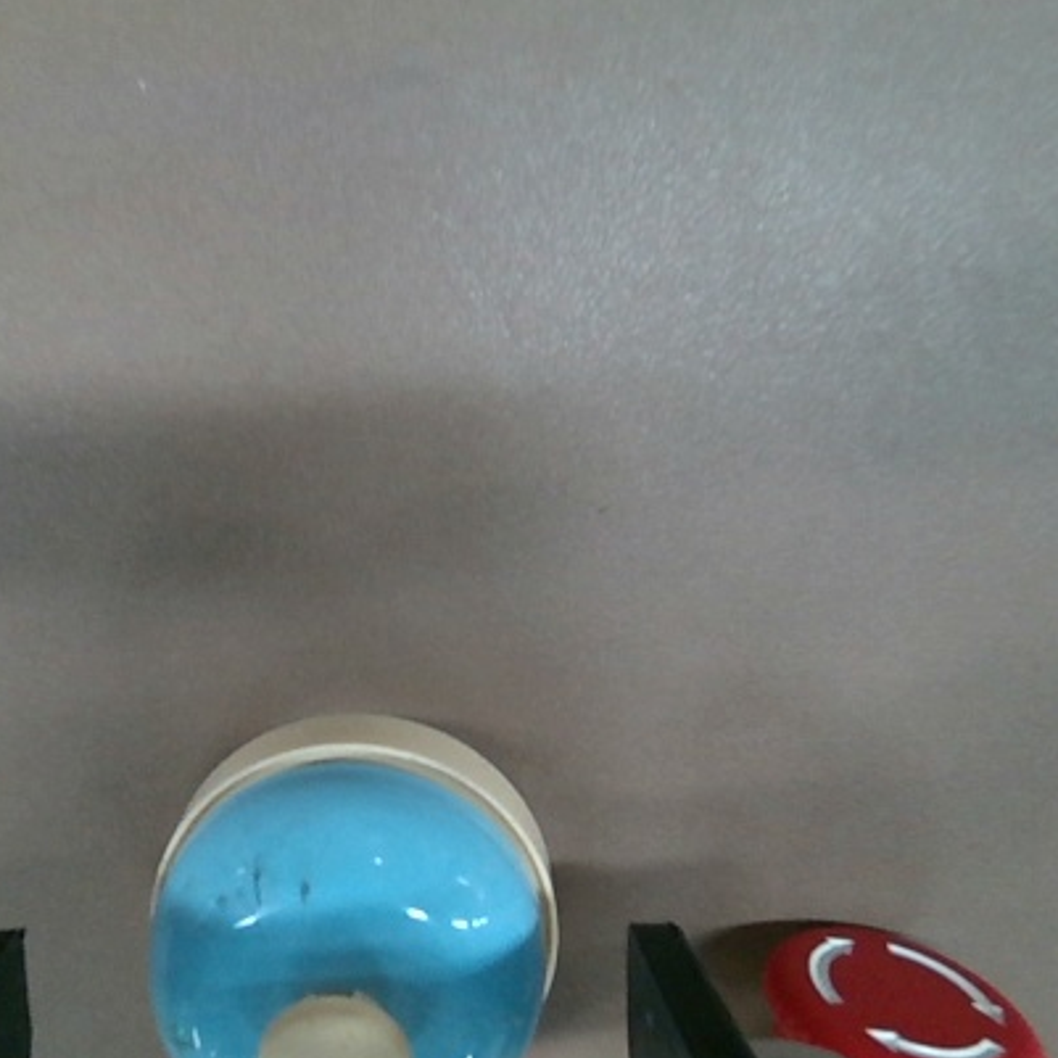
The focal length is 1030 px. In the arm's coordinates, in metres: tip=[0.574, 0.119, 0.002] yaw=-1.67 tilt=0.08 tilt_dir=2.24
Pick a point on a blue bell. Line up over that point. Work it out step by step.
Blue bell: at (352, 969)
Going straight down, the gripper lands at: (326, 945)
Gap right in the image ≈ 0.008 m
Gap up in the image ≈ 0.014 m, after correcting for the viewing angle (in raw pixels, the point is below the landing spot)
Image right, in the arm's axes = (cos(yaw), sin(yaw)) = (cos(-1.67), sin(-1.67)) = (-0.099, -0.995)
Image up, in the arm's axes = (-sin(yaw), cos(yaw)) = (0.995, -0.099)
Move = gap right · image right + gap up · image up = 0.008 · (-0.099, -0.995) + 0.014 · (0.995, -0.099) = (0.013, -0.009) m
Target = tip + move = (0.574, 0.119) + (0.013, -0.009) = (0.587, 0.110) m
Distance to move = √(0.013² + (-0.009)²) = 0.016 m
Lined up to begin with (within 0.02 m)? 0.016 < 0.02, so yes
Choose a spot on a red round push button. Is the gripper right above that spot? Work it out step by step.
Red round push button: at (903, 1009)
Going straight down, the gripper lands at: (326, 945)
Gap right in the image ≈ 0.087 m
Gap up in the image ≈ -0.001 m
Image right, in the arm's axes = (cos(yaw), sin(yaw)) = (cos(-1.67), sin(-1.67)) = (-0.099, -0.995)
Image up, in the arm's axes = (-sin(yaw), cos(yaw)) = (0.995, -0.099)
Move = gap right · image right + gap up · image up = 0.087 · (-0.099, -0.995) + (-0.001) · (0.995, -0.099) = (-0.010, -0.086) m
Target = tip + move = (0.574, 0.119) + (-0.010, -0.086) = (0.564, 0.033) m
Distance to move = √((-0.010)² + (-0.086)²) = 0.087 m
Lined up (within 0.02 m)? 0.087 ≥ 0.02, so no
